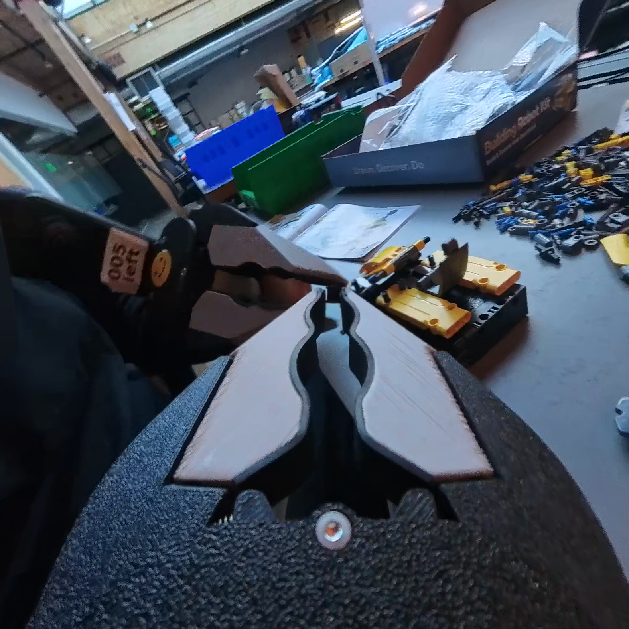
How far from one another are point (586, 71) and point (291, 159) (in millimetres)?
534

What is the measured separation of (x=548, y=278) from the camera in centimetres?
22.7

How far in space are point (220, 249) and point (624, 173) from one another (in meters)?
0.349

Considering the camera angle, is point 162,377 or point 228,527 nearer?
point 228,527

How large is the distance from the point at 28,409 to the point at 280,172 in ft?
1.866

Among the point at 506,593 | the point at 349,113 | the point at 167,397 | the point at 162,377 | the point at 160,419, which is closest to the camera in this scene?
the point at 506,593

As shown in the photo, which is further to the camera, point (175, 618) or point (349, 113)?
point (349, 113)

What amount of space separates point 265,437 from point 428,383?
4.4 centimetres

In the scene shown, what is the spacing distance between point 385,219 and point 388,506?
360mm

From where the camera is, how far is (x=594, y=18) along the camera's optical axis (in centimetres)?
40.6

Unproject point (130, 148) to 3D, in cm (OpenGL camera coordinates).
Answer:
(-241.5, 219.5, -453.3)

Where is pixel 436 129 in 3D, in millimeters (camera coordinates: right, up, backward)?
(191, 288, -497)

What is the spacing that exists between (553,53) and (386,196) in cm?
24.8

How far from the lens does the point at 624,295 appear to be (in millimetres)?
188

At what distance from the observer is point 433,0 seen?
8.833 ft

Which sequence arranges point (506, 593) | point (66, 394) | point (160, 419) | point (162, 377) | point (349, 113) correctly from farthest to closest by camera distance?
1. point (349, 113)
2. point (162, 377)
3. point (66, 394)
4. point (160, 419)
5. point (506, 593)

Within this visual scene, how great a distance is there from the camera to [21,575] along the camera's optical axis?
0.575 feet

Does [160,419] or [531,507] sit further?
[160,419]

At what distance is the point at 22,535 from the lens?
7.33 inches

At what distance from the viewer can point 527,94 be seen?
0.386 meters

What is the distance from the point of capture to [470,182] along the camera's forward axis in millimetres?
407

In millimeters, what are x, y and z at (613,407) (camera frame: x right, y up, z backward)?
(147, -46, -146)

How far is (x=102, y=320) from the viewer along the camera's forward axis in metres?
0.351
